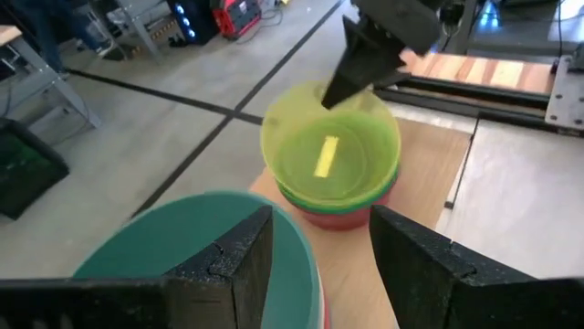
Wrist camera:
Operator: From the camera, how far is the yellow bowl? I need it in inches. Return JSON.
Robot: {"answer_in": 10.5}
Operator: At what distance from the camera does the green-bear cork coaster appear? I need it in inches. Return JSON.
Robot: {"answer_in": null}
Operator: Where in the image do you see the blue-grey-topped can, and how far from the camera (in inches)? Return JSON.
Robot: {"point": null, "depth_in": null}
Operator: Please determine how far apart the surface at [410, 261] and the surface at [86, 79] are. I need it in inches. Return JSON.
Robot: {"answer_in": 159.5}
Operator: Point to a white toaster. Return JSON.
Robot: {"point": null}
